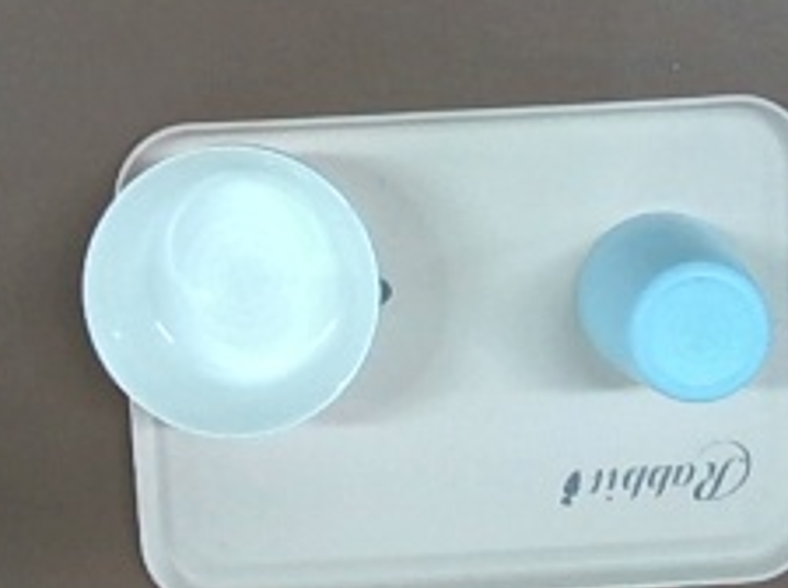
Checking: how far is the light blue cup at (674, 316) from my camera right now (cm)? The camera sees the light blue cup at (674, 316) at a depth of 49.9 cm.
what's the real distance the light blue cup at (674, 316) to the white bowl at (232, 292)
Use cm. The estimated distance from the white bowl at (232, 292) to the light blue cup at (674, 316) is 19.1 cm.
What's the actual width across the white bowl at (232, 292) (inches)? Side to side, the width of the white bowl at (232, 292) is about 4.7 in.
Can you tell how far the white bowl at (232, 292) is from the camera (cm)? Along the camera's viewing axis, the white bowl at (232, 292) is 58.1 cm out.
